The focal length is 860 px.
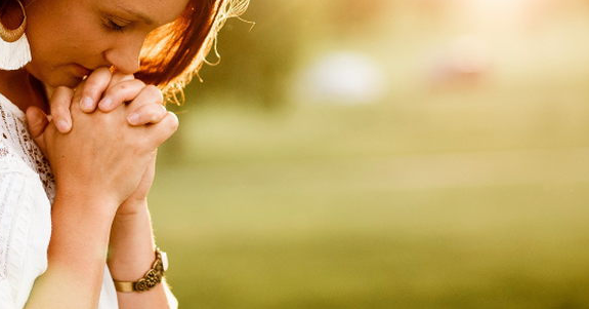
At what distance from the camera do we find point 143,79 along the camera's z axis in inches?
89.9

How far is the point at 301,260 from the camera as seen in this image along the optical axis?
36.4ft

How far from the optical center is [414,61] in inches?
2168

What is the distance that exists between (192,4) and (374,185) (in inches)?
690

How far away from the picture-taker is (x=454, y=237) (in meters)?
12.8

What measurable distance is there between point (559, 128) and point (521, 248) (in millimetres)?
21299

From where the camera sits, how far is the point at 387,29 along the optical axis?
200ft

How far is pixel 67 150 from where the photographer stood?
5.52ft

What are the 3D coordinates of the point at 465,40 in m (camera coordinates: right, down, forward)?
(10.39, -6.94, 52.95)

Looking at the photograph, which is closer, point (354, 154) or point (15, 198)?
point (15, 198)

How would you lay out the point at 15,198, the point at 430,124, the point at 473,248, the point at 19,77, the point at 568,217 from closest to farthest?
1. the point at 15,198
2. the point at 19,77
3. the point at 473,248
4. the point at 568,217
5. the point at 430,124

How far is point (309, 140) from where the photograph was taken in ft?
105

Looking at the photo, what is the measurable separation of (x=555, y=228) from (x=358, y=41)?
1761 inches

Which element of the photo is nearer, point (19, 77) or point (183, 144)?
point (19, 77)

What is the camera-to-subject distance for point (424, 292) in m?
9.24

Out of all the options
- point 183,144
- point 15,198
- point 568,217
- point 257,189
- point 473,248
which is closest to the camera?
point 15,198

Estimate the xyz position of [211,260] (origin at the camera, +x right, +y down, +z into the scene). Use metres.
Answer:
(-1.09, 1.38, 11.29)

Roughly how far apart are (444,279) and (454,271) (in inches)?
19.6

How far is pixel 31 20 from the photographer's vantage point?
5.70 feet

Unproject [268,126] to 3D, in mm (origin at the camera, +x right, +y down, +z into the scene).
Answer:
(-1063, -1137, 35291)

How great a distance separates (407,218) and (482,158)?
1069 cm

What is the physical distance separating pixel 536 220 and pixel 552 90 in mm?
28832

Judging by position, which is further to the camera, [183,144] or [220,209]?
[183,144]
